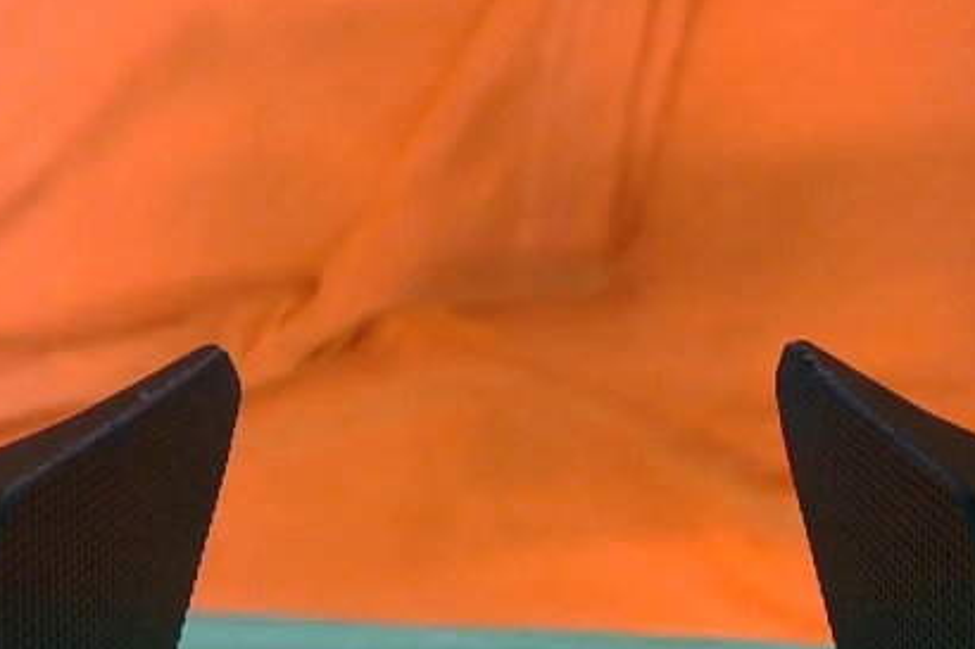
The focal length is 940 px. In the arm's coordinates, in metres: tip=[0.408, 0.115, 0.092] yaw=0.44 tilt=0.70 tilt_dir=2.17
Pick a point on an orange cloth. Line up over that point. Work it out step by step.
Orange cloth: at (493, 48)
Spot straight below the gripper: (555, 269)
Error right in the picture: about -0.013 m
Error up in the picture: about 0.052 m
Picture right, in the arm's axes = (cos(yaw), sin(yaw)) = (cos(0.44), sin(0.44)) = (0.905, 0.426)
Picture up, in the arm's axes = (-sin(yaw), cos(yaw)) = (-0.426, 0.905)
Move = error right * picture right + error up * picture up = -0.013 * (0.905, 0.426) + 0.052 * (-0.426, 0.905) = (-0.034, 0.042) m
New position = tip + move = (0.408, 0.115) + (-0.034, 0.042) = (0.374, 0.157) m
Length of the move = sqrt((-0.034)^2 + 0.042^2) = 0.054 m
Lined up before moving (within 0.02 m)? 0.054 >= 0.02, so no
